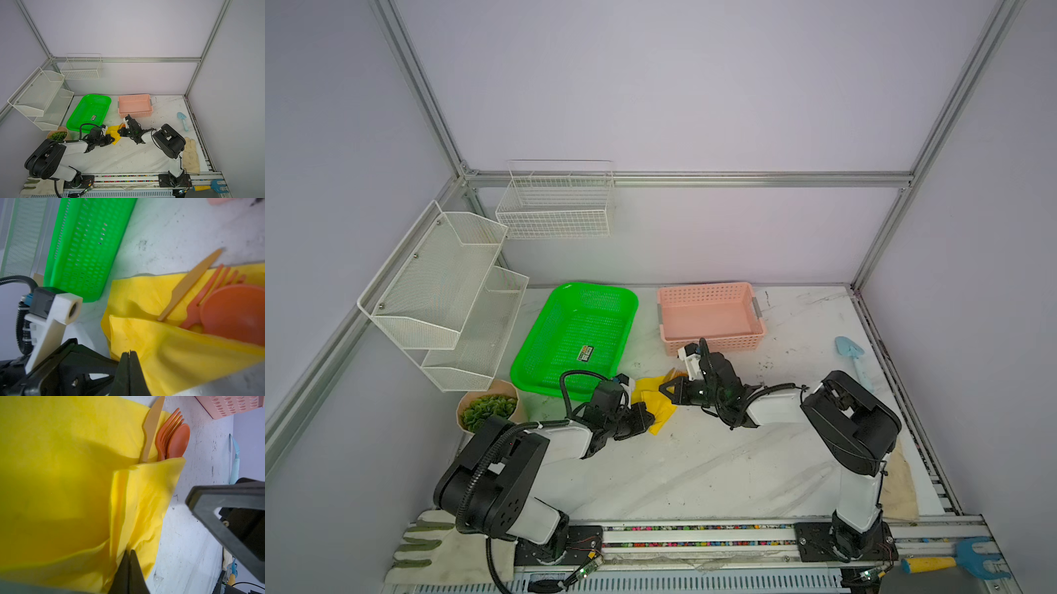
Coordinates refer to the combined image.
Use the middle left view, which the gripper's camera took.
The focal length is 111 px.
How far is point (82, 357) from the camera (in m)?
0.139
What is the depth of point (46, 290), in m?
0.126
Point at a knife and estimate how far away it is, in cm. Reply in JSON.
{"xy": [189, 283], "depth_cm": 10.8}
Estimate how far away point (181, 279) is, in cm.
11.5
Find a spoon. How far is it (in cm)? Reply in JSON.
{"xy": [244, 314], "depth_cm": 7.5}
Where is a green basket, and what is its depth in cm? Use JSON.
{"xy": [83, 249], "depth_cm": 17.5}
